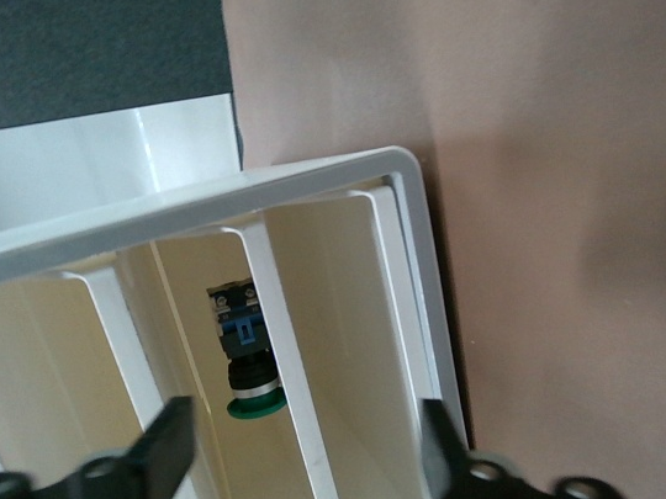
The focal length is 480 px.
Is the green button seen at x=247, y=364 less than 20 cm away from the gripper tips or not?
Yes

